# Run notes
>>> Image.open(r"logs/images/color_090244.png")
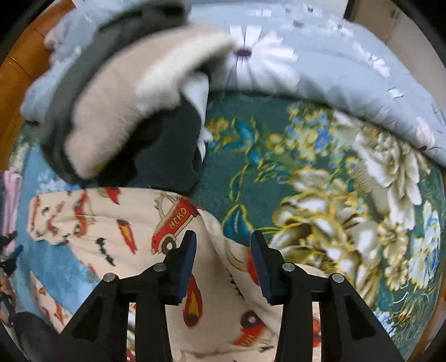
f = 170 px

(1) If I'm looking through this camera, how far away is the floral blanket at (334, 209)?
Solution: About 18.8 cm.
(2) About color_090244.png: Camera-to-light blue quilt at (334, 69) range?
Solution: About 18.9 cm.
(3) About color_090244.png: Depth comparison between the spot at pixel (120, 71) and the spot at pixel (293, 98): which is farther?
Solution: The spot at pixel (293, 98).
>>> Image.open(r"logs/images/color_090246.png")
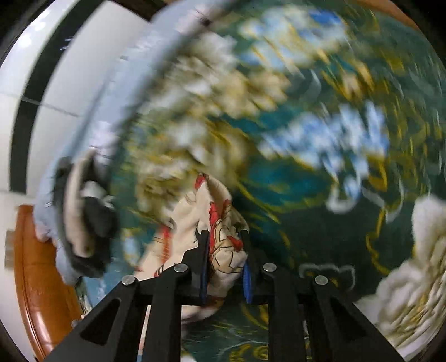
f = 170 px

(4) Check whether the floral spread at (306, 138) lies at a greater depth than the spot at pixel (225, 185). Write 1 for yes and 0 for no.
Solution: 0
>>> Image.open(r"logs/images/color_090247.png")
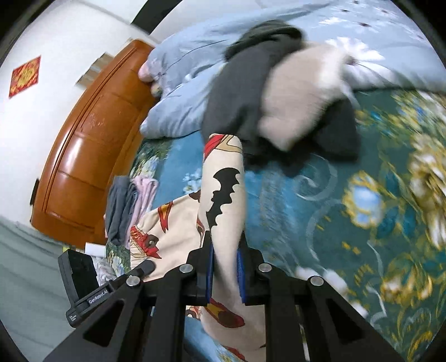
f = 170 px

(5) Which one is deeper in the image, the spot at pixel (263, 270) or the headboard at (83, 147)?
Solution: The headboard at (83, 147).
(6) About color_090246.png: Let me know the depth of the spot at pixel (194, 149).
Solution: About 22.2 cm.
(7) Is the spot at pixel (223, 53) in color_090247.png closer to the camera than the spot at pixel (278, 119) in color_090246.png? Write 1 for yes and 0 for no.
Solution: 0
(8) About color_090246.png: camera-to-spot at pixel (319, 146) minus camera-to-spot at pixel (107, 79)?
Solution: About -54.6 cm.
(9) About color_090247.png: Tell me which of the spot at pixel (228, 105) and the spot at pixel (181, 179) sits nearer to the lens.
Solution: The spot at pixel (228, 105).
